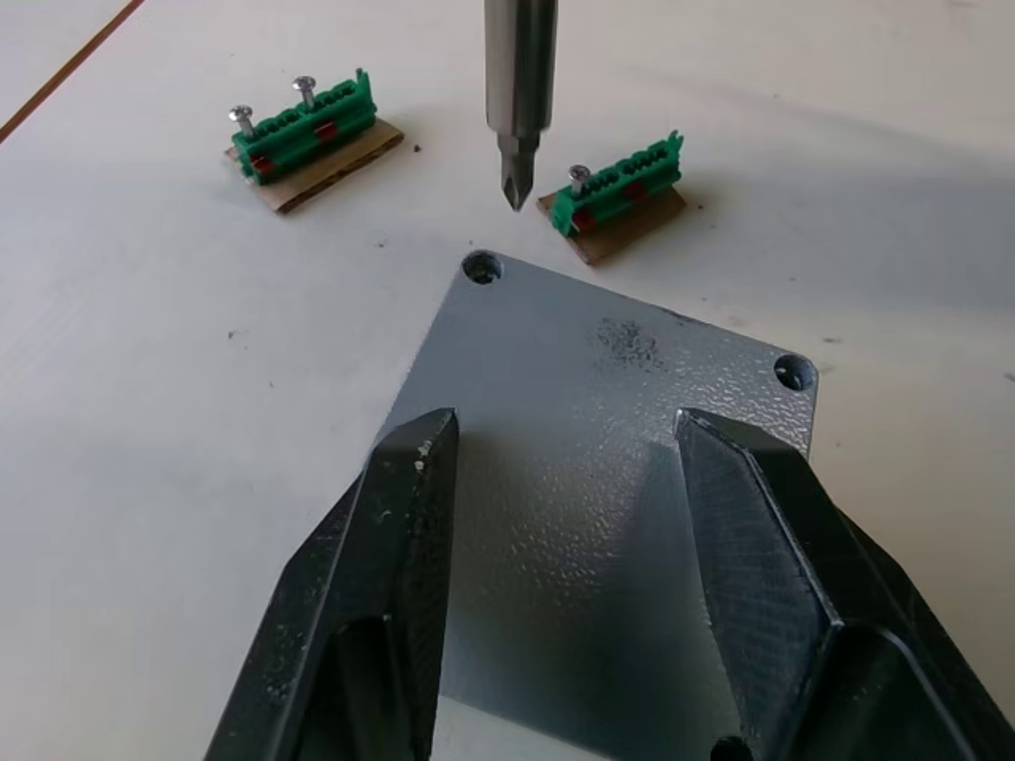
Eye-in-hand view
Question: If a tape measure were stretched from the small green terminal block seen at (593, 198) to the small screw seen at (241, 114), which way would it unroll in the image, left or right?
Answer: Left.

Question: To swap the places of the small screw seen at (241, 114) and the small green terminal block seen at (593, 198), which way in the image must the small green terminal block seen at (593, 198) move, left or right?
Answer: Left.

